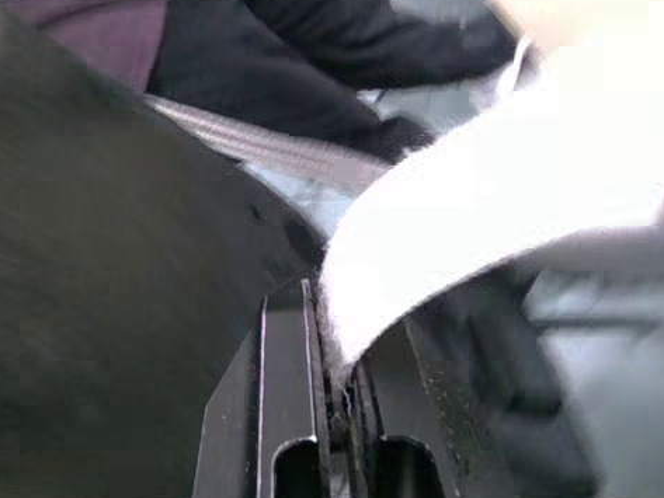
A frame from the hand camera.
The distance between the lens and point [230, 140] is 75.9 centimetres.
The distance between the lens and point [508, 495] is 6.6 centimetres.
Measured from the camera, point [229, 436] is 6.6 centimetres away.
The estimated depth of point [322, 372] from the camera is 7.1 centimetres.
Point [396, 385] has a depth from the camera of 7.1 centimetres.
The camera sees point [423, 371] at a depth of 7.3 centimetres.
